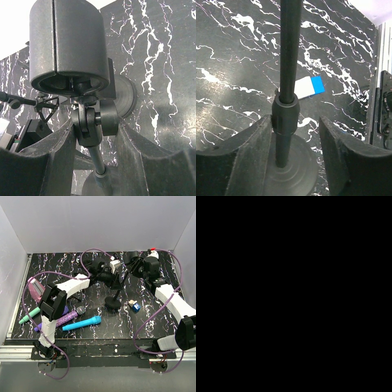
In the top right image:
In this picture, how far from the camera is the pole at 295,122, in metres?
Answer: 0.136
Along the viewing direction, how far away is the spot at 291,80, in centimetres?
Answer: 10.7
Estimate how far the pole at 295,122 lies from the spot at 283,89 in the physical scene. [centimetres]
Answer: 3.7
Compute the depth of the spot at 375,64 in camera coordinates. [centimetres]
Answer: 49.0
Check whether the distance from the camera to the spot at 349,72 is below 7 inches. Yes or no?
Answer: No.
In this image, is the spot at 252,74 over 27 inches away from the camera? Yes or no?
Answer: No.
